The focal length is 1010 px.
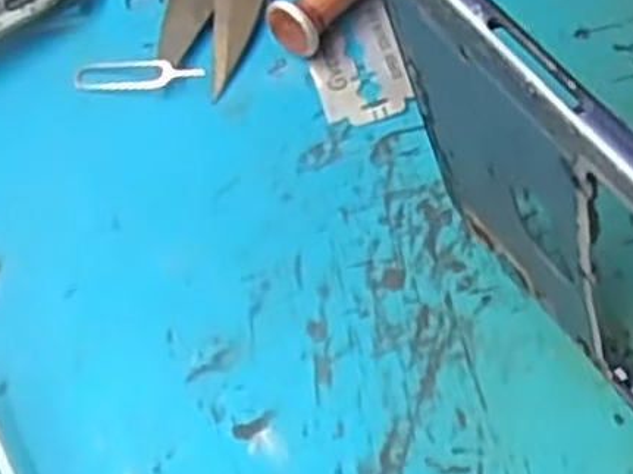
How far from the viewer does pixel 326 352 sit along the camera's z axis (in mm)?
197

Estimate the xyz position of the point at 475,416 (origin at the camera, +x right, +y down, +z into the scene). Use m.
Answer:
(0.029, 0.032, 0.185)

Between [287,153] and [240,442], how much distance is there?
64 millimetres

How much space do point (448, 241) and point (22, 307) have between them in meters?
0.085

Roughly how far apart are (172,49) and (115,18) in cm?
1.9

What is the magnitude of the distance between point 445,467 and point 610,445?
0.029 m

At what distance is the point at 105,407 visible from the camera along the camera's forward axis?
0.198 metres

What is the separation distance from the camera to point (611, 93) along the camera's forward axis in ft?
0.719

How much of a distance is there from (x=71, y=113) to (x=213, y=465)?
3.56 inches

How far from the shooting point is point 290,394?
0.194 m

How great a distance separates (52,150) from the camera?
23.1 cm

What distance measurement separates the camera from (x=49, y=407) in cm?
20.1

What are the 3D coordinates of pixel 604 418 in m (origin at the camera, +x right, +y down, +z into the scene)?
(0.052, 0.033, 0.181)

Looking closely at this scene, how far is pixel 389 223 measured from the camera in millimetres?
210

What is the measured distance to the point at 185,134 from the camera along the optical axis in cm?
22.9

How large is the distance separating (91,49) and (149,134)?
30 mm

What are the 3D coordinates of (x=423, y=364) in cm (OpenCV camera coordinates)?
(2.1, 2.4, 19.3)

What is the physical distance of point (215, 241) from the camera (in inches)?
8.44
